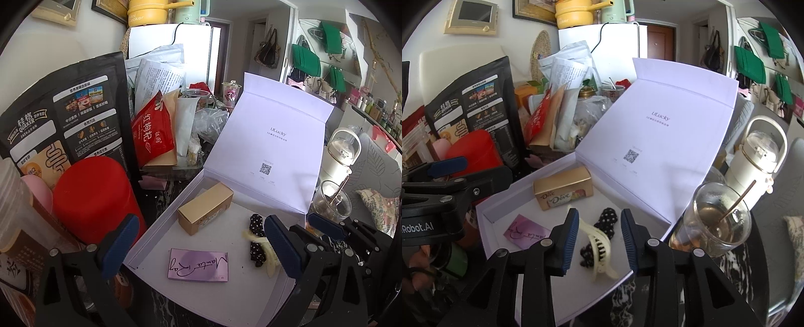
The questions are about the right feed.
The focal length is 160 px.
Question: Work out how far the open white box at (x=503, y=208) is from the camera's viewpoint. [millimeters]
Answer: about 242 mm

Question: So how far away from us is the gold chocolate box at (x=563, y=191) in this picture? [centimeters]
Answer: about 25.0 cm

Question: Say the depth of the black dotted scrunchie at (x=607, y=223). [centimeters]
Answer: about 22.5 cm

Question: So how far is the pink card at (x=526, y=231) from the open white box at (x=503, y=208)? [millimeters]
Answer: about 75 mm

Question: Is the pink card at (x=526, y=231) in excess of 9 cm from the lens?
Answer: yes

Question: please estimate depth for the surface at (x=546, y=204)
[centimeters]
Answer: about 25.3 cm

